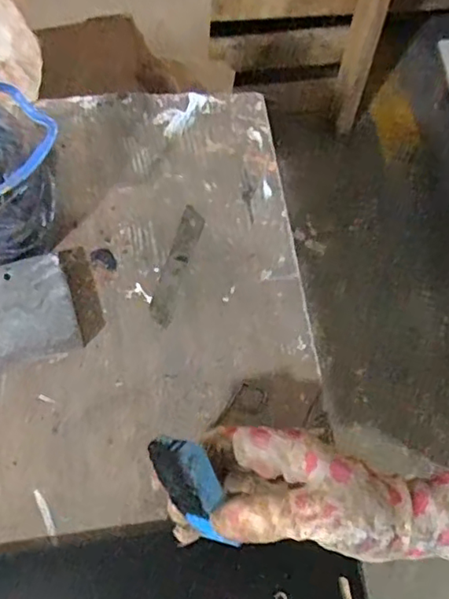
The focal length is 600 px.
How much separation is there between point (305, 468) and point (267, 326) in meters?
0.140

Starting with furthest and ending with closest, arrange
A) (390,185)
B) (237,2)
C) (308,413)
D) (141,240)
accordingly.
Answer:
(390,185) > (237,2) > (141,240) > (308,413)

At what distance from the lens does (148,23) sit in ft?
4.802

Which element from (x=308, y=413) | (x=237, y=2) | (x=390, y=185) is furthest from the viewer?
(x=390, y=185)

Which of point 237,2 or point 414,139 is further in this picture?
point 414,139

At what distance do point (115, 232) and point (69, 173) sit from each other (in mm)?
61

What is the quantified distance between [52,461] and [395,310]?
1215mm

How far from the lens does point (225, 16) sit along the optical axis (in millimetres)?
1387

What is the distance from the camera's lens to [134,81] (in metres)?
0.706

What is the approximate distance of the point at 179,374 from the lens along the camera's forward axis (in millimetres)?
421

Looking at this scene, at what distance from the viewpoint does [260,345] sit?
0.433 metres

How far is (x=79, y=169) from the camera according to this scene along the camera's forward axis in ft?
1.571

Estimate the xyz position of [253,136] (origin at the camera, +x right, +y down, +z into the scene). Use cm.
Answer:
(2.2, -12.8, 50.1)

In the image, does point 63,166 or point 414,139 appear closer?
point 63,166

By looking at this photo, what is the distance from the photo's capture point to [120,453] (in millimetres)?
393

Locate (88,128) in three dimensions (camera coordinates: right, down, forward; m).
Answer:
(-0.111, -0.136, 0.497)

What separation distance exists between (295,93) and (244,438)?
143.6 cm

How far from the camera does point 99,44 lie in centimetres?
67.2

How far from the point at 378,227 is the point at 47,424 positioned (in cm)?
129.2

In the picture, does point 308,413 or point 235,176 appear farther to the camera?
point 235,176

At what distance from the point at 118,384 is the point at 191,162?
190 mm

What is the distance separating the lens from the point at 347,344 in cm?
143.2

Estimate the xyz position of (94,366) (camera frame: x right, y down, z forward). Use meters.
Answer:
(-0.092, 0.048, 0.418)
